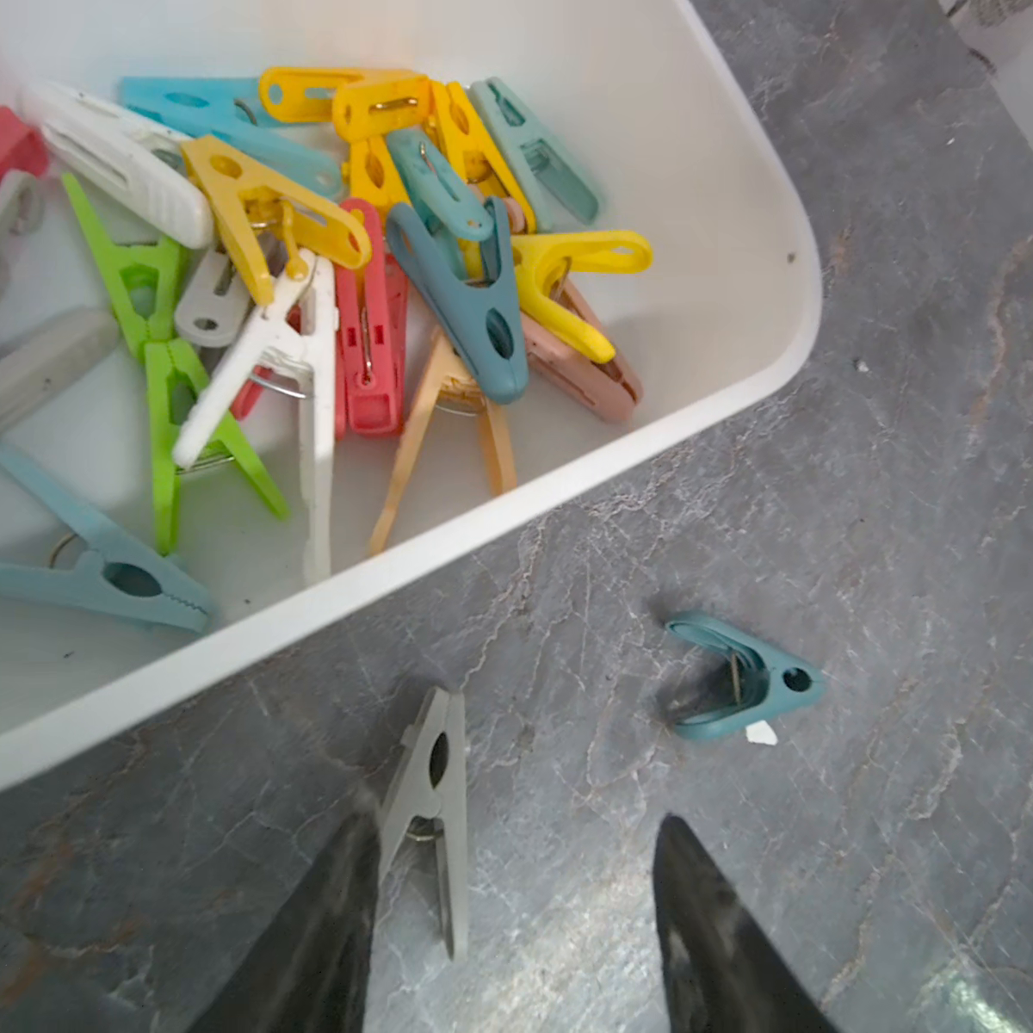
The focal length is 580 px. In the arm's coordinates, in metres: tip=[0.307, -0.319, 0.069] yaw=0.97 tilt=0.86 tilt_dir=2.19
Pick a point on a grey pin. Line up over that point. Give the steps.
Grey pin: pixel (433, 806)
Going straight down, the gripper lands at: (431, 798)
Error right in the picture ≈ 0.001 m
Error up in the picture ≈ -0.002 m
Picture right, in the arm's axes = (cos(yaw), sin(yaw)) = (cos(0.97), sin(0.97)) = (0.565, 0.825)
Picture up, in the arm's axes = (-sin(yaw), cos(yaw)) = (-0.825, 0.565)
Move = error right × picture right + error up × picture up = 0.001 × (0.565, 0.825) + (-0.002) × (-0.825, 0.565) = (0.002, 0.000) m
Goal = tip + move = (0.307, -0.319) + (0.002, 0.000) = (0.309, -0.319) m
Distance to move = √(0.002² + 0.000²) = 0.002 m
Lined up already (within 0.02 m)? 0.002 < 0.02, so yes
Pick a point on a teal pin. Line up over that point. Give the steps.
Teal pin: pixel (737, 681)
Going straight down, the gripper lands at: (431, 798)
Error right in the picture ≈ 0.094 m
Error up in the picture ≈ 0.027 m
Picture right, in the arm's axes = (cos(yaw), sin(yaw)) = (cos(0.97), sin(0.97)) = (0.565, 0.825)
Picture up, in the arm's axes = (-sin(yaw), cos(yaw)) = (-0.825, 0.565)
Move = error right × picture right + error up × picture up = 0.094 × (0.565, 0.825) + 0.027 × (-0.825, 0.565) = (0.031, 0.093) m
Goal = tip + move = (0.307, -0.319) + (0.031, 0.093) = (0.338, -0.226) m
Distance to move = √(0.031² + 0.093²) = 0.098 m
Lined up already (within 0.02 m)? 0.098 ≥ 0.02, so no
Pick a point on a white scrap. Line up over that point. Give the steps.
White scrap: pixel (762, 735)
Going straight down, the gripper lands at: (431, 798)
Error right in the picture ≈ 0.109 m
Error up in the picture ≈ 0.013 m
Picture right, in the arm's axes = (cos(yaw), sin(yaw)) = (cos(0.97), sin(0.97)) = (0.565, 0.825)
Picture up, in the arm's axes = (-sin(yaw), cos(yaw)) = (-0.825, 0.565)
Move = error right × picture right + error up × picture up = 0.109 × (0.565, 0.825) + 0.013 × (-0.825, 0.565) = (0.051, 0.097) m
Goal = tip + move = (0.307, -0.319) + (0.051, 0.097) = (0.358, -0.222) m
Distance to move = √(0.051² + 0.097²) = 0.110 m
Lined up already (within 0.02 m)? 0.110 ≥ 0.02, so no
